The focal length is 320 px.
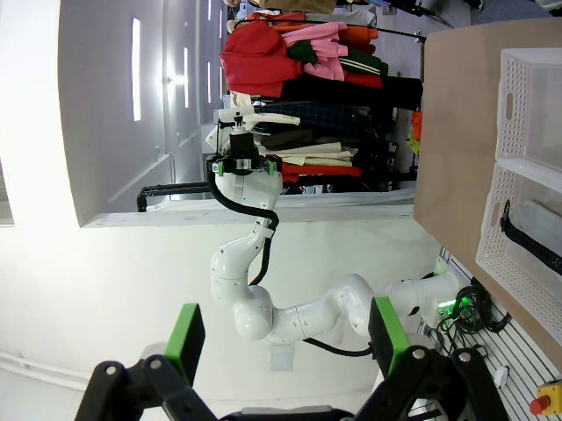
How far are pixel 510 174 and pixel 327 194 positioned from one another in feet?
6.387

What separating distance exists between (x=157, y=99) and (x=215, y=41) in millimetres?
3597

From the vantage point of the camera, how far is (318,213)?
204.3 cm

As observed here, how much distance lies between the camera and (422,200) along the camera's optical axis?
0.906 metres

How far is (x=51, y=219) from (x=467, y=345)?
2355 mm

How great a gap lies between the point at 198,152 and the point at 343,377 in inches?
175.46

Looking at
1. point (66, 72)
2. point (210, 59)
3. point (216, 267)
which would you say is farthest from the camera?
point (210, 59)

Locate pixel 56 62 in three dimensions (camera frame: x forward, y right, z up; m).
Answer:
(1.383, -1.355, 0.918)

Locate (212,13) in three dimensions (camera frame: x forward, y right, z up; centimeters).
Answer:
(579.5, -154.8, 440.3)

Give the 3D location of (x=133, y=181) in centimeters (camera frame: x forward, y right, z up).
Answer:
(276.0, -142.6, 33.0)

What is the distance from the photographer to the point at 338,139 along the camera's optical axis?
1896 millimetres

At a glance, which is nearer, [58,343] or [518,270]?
[518,270]

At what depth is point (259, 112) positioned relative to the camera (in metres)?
1.728

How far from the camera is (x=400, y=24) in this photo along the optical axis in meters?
2.357

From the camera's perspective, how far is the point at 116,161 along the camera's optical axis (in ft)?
7.856

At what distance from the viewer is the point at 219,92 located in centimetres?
641.4

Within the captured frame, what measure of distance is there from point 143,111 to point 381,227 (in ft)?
8.469

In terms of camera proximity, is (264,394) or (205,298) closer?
(205,298)

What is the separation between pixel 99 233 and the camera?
1.810 m

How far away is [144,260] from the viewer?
1.893 meters

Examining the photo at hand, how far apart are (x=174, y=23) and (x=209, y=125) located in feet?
7.923

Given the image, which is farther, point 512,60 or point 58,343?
point 58,343

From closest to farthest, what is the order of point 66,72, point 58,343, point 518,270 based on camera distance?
1. point 518,270
2. point 66,72
3. point 58,343
